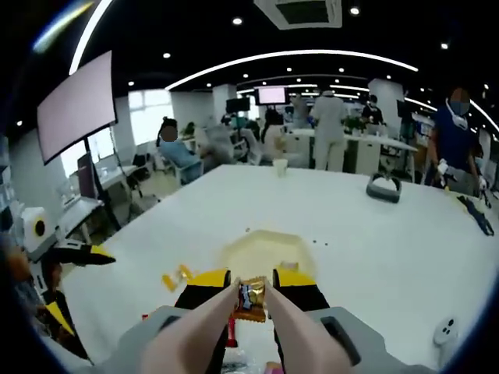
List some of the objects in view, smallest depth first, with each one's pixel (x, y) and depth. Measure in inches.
- yellow candy: [168, 281], 11.8 in
- beige octagonal tray: [256, 253], 15.4 in
- white paper cup: [281, 165], 32.2 in
- office chair: [179, 171], 68.9 in
- office chair: [136, 157], 76.6 in
- office chair: [255, 153], 91.1 in
- large monitor screen: [270, 95], 97.1 in
- large monitor screen: [236, 105], 137.8 in

